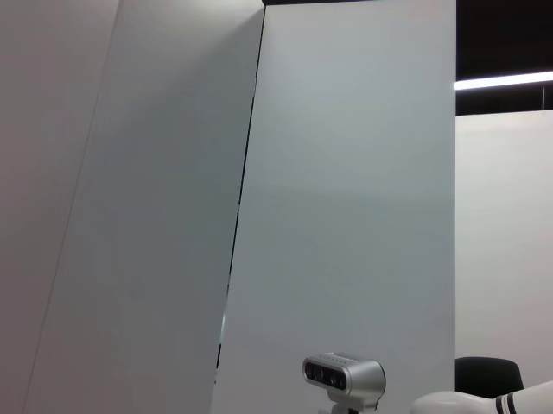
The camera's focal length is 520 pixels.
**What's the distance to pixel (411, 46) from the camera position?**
41.7in

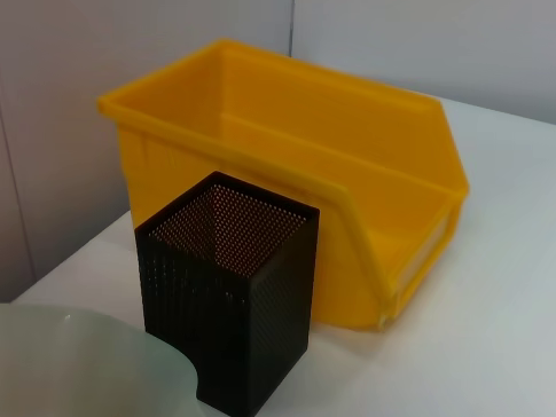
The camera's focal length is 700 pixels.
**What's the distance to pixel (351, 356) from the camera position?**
17.3in

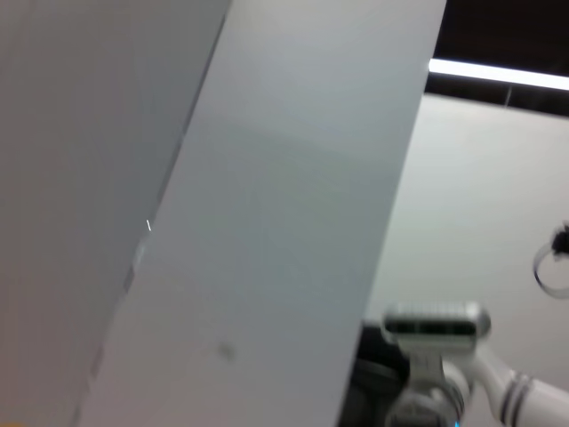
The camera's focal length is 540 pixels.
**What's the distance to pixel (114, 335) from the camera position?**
36.1in

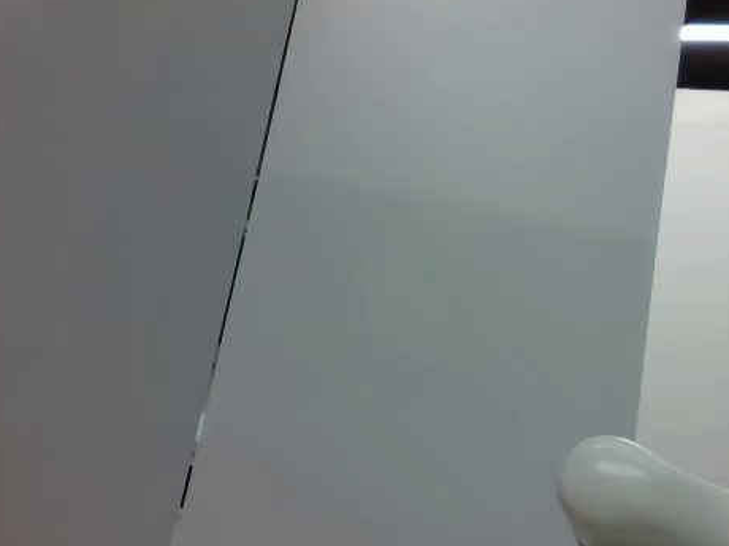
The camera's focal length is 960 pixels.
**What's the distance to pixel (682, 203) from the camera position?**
115.9in

